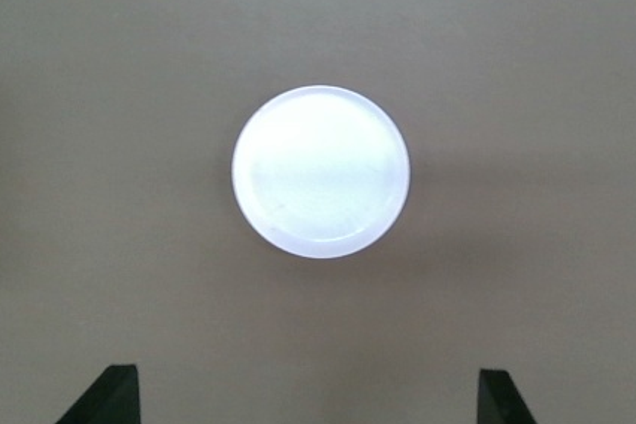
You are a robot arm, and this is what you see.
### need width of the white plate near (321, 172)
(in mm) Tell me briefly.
Around 188 millimeters, I'd say.

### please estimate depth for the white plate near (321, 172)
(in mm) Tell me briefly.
Somewhere near 623 millimeters.

